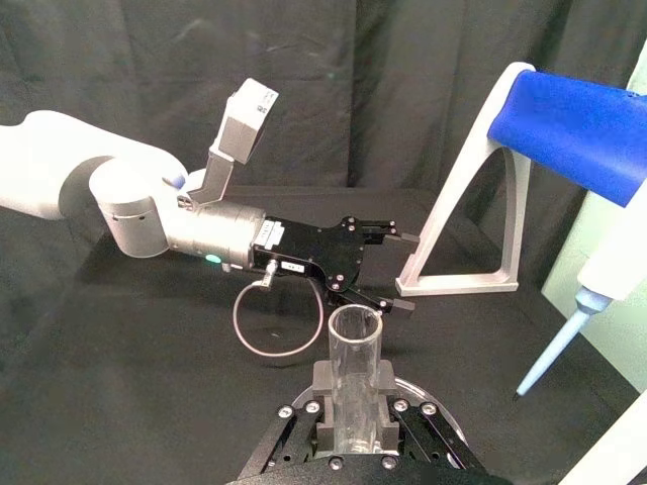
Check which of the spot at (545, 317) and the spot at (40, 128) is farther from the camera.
That's the spot at (545, 317).
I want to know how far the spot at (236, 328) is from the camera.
That's 0.430 meters.
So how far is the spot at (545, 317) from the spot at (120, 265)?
About 0.552 meters apart.
